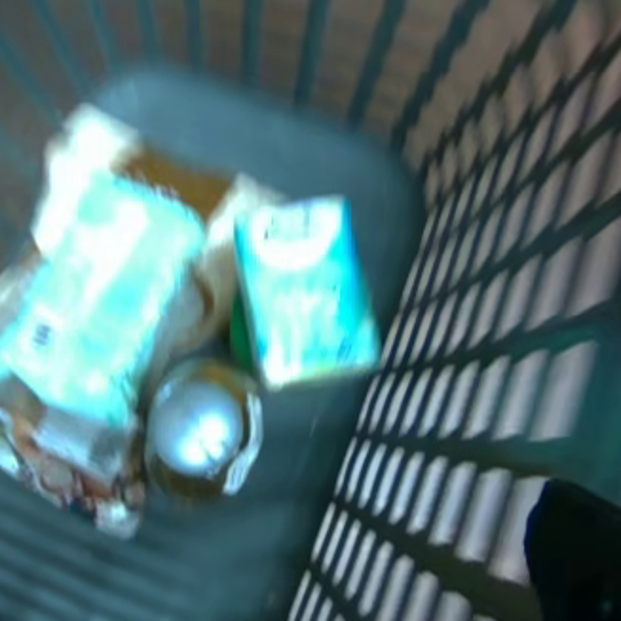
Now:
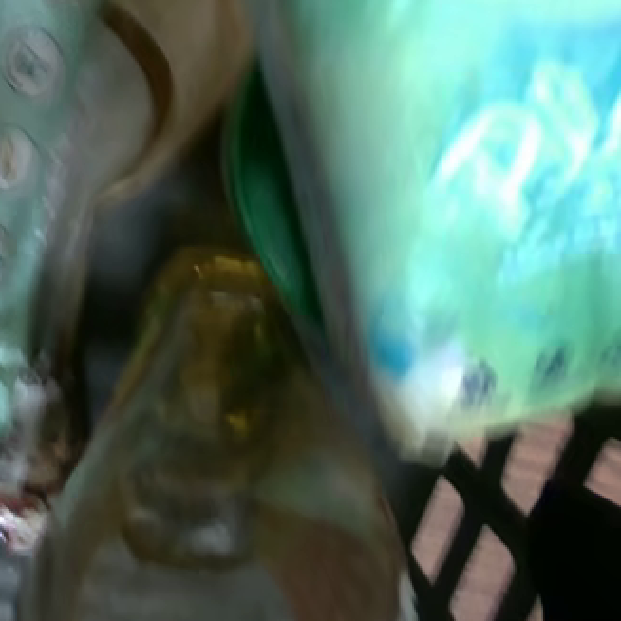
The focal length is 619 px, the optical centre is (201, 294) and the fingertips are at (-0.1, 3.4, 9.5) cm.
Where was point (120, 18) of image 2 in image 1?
[198, 281]
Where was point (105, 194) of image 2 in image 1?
[180, 339]
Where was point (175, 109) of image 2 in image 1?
[213, 310]
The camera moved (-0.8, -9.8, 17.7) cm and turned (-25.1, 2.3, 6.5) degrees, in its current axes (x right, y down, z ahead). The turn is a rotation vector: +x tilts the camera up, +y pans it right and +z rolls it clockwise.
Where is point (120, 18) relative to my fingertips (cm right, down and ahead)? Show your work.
Match in image 1: (198, 281)
Lens distortion: small, but there's too little parallax to triangulate reliably
Depth ≈ 14.8 cm
Right of the camera = (x - centre x) · depth / focal length = (120 - 201) · 14.8 / 619 = -1.9 cm
Down from the camera = (y - centre y) · depth / focal length = (18 - 294) · 14.8 / 619 = -6.6 cm
From the fingertips = (right, down, depth) - fingertips = (-1.9, -6.6, 14.8) - (-0.1, 3.4, 9.5) = (-1.8, -10.0, 5.3) cm
Between the fingers? no
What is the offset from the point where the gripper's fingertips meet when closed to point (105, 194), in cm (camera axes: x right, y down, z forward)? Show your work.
Match in image 1: (180, 339)
Lens distortion: small
Corrected for the turn = (180, 339) rotated by (25.1, -2.3, -6.5) degrees = (142, 61)
Parallax in y = 61 - 194 = -133 px
Pixels from centre = 61 - 294 = -233 px
Depth = (focal length · move down - pixels from centre · move ahead) / parallax = (619 · (-9.8) - (-233) · 17.7) / (-133) = (-6066.2 - (-4124.1)) / (-133) = -1942.1 / (-133) = 14.6 cm
Right of the camera = (x - centre x) · depth / focal length = (105 - 201) · 14.6 / 619 = -2.3 cm
Down from the camera = (y - centre y) · depth / focal length = (194 - 294) · 14.6 / 619 = -2.4 cm
From the fingertips = (right, down, depth) - fingertips = (-2.3, -2.4, 14.6) - (-0.1, 3.4, 9.5) = (-2.2, -5.8, 5.1) cm
Between the fingers? no
